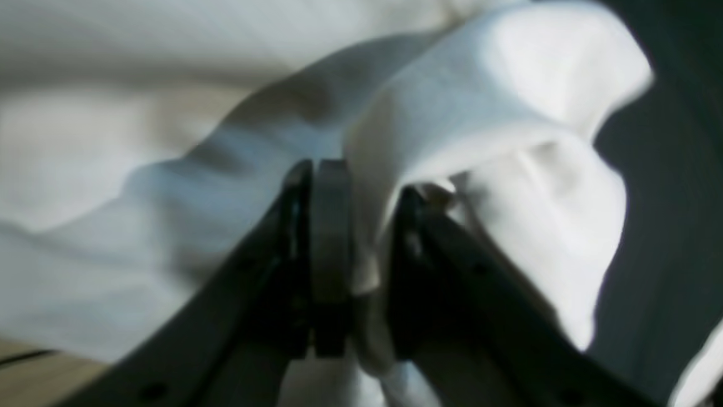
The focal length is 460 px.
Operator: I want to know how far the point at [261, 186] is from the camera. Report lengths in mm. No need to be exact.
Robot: 181
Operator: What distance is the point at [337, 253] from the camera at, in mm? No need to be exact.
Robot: 90
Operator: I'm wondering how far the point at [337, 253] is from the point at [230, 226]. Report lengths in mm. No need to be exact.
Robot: 100
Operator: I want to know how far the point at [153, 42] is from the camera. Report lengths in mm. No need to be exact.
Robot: 150
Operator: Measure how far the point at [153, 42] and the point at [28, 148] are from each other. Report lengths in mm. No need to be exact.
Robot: 51
